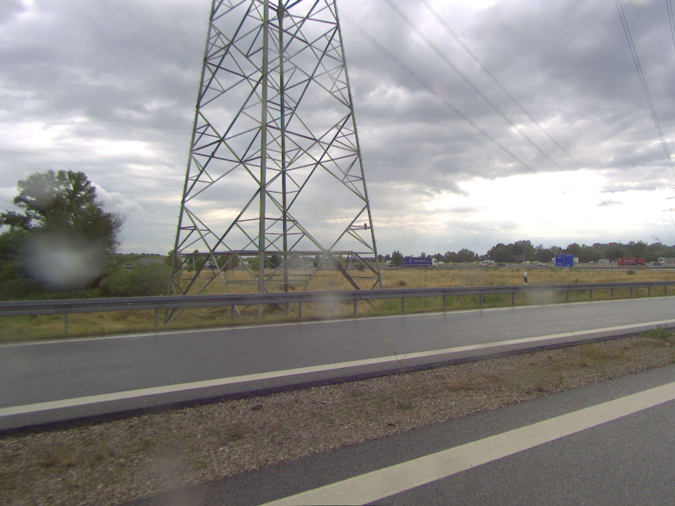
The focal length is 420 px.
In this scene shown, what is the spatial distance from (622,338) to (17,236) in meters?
66.9

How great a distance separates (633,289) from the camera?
24.1 meters

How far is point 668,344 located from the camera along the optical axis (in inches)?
305

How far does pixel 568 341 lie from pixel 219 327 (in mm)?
7696

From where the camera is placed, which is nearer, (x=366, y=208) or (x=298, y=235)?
(x=366, y=208)

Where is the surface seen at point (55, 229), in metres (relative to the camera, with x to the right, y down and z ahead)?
(-30.45, -2.44, 45.24)

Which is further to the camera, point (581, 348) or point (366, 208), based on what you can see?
point (366, 208)

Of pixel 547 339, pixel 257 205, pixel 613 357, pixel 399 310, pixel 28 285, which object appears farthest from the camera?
pixel 28 285

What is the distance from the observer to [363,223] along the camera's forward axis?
2716cm

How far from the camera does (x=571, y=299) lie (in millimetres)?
18020

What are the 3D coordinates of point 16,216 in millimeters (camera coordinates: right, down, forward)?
(-61156, -6657, 79957)

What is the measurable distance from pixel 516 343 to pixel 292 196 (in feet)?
86.0

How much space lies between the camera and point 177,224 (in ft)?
88.0

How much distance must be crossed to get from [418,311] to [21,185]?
93531 millimetres

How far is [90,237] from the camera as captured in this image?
4337cm

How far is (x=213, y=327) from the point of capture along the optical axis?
1028 centimetres

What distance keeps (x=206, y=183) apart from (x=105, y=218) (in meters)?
25.3

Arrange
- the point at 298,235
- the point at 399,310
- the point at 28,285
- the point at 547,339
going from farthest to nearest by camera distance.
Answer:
the point at 28,285
the point at 298,235
the point at 399,310
the point at 547,339

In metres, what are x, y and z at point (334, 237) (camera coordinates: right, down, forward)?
(-0.19, -1.05, 29.80)

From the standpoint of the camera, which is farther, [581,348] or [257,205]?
[257,205]

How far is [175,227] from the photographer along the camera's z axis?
88.4ft

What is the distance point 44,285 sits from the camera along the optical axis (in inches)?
1571

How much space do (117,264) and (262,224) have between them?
1294 inches
